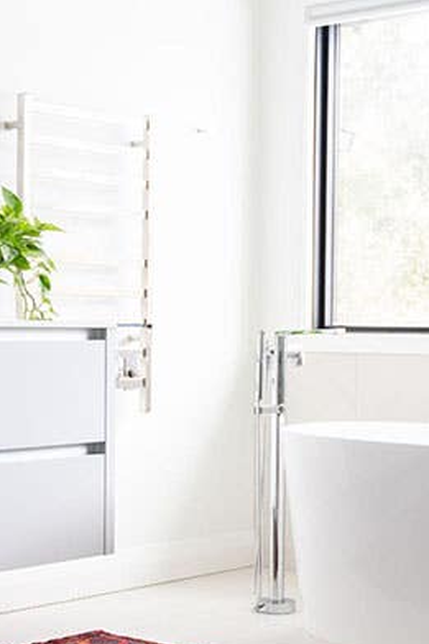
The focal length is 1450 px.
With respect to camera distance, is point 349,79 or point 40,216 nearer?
point 40,216

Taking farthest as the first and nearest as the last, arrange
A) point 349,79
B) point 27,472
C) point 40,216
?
point 349,79 > point 40,216 > point 27,472

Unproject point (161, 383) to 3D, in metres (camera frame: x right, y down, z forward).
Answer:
(-0.19, 0.22, 5.22)

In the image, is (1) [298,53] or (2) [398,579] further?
(1) [298,53]

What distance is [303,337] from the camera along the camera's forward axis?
5.62 m

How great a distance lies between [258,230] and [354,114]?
574 mm

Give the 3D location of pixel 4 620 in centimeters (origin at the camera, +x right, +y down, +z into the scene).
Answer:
(-66, 93, 447)

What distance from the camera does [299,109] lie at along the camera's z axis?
5657mm

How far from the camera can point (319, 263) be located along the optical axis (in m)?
5.67

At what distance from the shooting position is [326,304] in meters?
5.64

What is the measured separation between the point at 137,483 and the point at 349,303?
3.69 feet

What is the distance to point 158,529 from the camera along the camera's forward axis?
5213 millimetres

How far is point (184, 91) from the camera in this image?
5.36 m

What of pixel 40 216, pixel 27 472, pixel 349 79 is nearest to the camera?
pixel 27 472

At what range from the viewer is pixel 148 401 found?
202 inches

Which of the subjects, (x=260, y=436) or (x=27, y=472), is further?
(x=260, y=436)

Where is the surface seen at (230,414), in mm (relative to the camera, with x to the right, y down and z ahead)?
(63, 357, 5575)

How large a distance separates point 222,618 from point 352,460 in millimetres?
832

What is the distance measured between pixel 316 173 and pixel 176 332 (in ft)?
2.93

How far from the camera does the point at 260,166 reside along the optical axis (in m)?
5.75

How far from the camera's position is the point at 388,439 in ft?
14.6

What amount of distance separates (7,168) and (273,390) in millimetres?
1135

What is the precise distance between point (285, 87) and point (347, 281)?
792 mm
